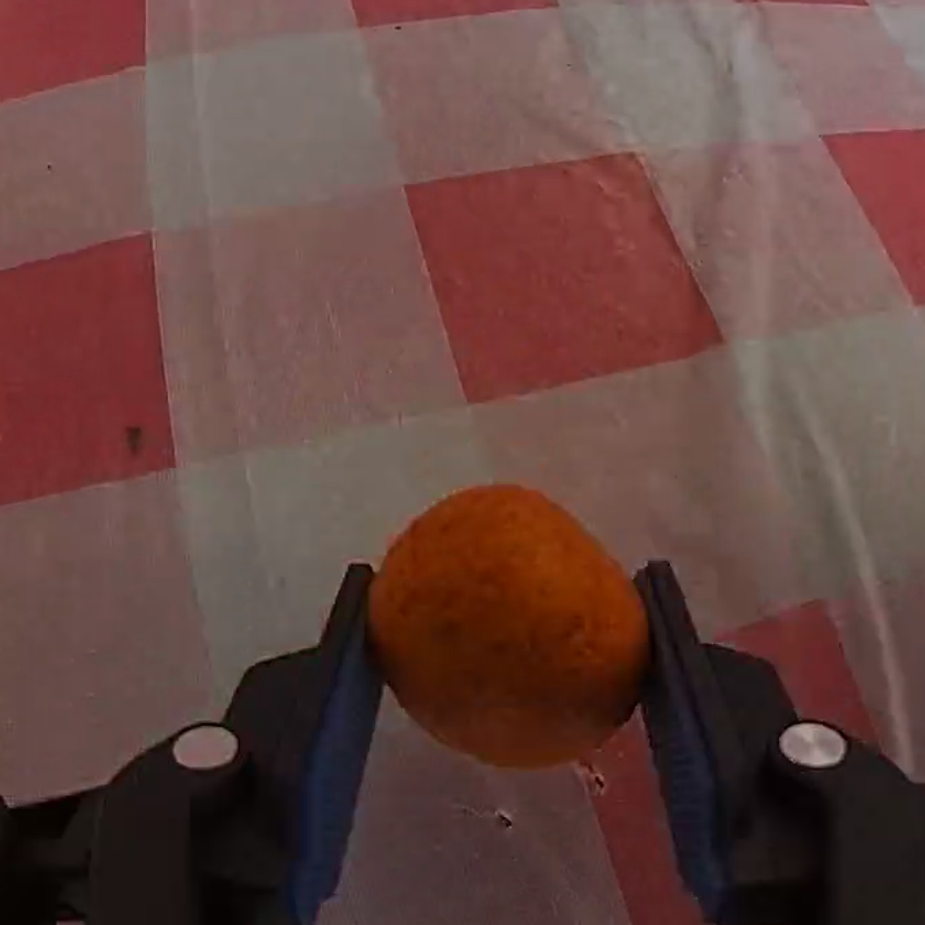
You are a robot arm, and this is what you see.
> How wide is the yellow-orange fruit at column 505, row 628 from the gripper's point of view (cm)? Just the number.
4
